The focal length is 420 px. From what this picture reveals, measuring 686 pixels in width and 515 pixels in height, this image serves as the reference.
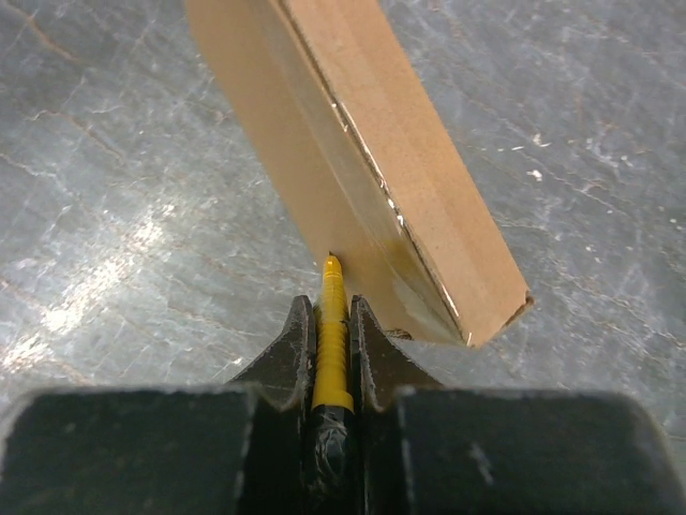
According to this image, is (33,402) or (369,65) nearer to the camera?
(33,402)

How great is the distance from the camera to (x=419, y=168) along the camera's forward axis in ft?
0.439

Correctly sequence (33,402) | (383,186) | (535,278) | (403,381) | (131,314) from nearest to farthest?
(33,402) < (403,381) < (383,186) < (131,314) < (535,278)

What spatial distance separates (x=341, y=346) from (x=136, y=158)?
193 millimetres

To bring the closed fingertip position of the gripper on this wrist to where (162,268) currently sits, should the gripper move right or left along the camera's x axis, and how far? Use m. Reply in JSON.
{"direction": "left", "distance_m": 0.100}

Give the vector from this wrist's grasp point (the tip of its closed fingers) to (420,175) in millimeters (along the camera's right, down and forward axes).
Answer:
(28, -45, -15)

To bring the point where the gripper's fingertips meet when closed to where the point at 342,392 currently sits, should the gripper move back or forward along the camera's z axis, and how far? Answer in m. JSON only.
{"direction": "back", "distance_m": 0.059}

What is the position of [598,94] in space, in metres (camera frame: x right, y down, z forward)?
(0.188, -0.119, 0.303)

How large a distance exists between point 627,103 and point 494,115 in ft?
0.363

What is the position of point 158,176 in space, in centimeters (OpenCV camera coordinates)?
(-10.6, -4.7, 24.2)

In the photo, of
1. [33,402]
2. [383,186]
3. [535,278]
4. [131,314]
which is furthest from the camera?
[535,278]

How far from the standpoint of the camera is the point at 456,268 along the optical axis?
0.448 feet

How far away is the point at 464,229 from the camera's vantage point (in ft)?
0.452

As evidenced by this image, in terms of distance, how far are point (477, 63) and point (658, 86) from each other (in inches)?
5.89

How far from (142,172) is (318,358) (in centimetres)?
18.9

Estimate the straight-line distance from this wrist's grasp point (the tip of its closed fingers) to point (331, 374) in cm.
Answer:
5.4

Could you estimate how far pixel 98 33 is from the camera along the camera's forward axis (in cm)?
24.1

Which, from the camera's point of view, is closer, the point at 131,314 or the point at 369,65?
the point at 369,65

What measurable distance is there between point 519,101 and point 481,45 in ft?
0.152

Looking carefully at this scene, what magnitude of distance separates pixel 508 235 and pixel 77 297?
0.267m

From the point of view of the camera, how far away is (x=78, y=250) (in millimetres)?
232

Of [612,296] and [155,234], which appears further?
[612,296]

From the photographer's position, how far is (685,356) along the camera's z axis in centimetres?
30.4

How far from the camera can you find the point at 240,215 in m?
0.250

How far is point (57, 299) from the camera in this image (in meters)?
0.228

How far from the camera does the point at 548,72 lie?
296 mm

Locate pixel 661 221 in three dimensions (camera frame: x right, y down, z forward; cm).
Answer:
(23.8, -2.7, 30.7)
